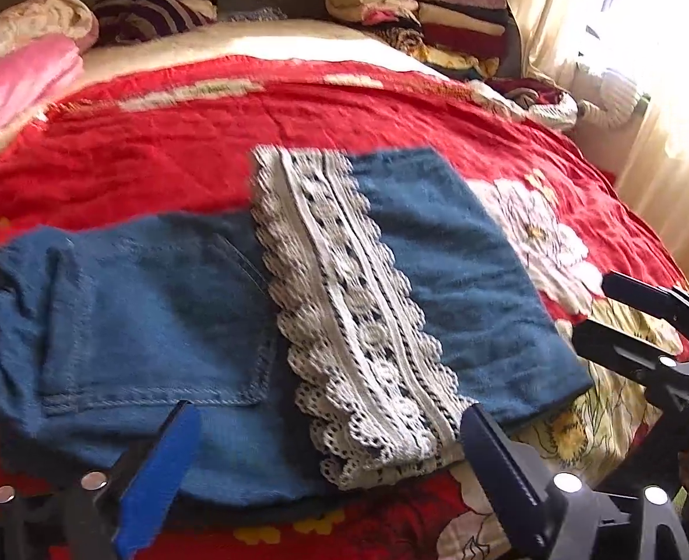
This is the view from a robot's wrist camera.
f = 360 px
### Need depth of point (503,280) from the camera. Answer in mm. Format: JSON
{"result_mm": 219}

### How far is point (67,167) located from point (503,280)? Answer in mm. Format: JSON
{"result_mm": 381}

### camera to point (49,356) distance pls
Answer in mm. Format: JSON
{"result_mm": 110}

